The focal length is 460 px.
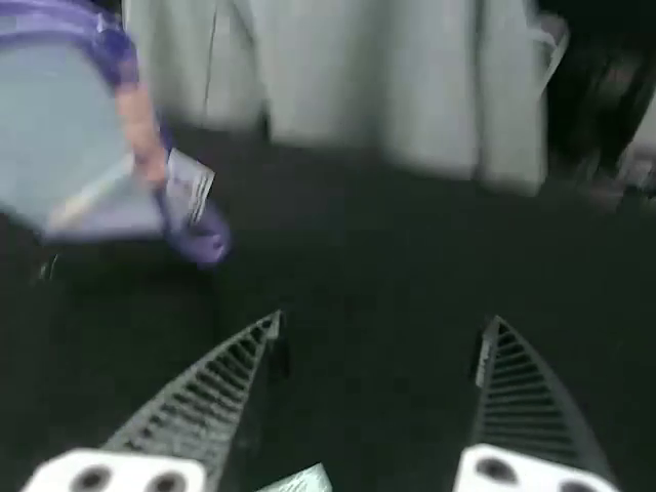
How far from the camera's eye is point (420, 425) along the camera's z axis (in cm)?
27.3

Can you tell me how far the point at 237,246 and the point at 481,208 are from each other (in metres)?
0.207

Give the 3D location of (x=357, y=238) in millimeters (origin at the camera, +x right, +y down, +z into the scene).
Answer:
(29, -3, 379)

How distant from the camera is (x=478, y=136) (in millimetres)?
543

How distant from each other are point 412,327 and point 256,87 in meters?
0.416

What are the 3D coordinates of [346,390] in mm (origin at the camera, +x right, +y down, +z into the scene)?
(16, 93, 292)

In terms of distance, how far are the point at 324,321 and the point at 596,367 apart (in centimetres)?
17.4

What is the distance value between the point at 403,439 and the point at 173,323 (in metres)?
0.177

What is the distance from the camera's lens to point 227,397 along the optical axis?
0.094 m

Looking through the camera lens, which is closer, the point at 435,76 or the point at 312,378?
the point at 312,378

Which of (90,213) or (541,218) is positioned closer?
(90,213)

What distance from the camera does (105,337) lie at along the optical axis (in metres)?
0.333

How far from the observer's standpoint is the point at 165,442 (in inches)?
3.21

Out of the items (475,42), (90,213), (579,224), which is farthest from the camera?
(475,42)

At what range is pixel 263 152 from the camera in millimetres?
475

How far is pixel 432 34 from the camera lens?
0.490 metres

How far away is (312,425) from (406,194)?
218mm

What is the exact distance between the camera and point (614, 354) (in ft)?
0.963

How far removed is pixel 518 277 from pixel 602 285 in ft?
0.185

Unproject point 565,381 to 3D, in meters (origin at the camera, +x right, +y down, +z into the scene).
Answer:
(0.148, 0.085, 0.284)

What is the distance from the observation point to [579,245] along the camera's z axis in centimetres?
35.7

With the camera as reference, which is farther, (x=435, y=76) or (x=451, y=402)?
(x=435, y=76)

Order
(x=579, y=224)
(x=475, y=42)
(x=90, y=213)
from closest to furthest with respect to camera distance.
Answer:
(x=90, y=213) < (x=579, y=224) < (x=475, y=42)
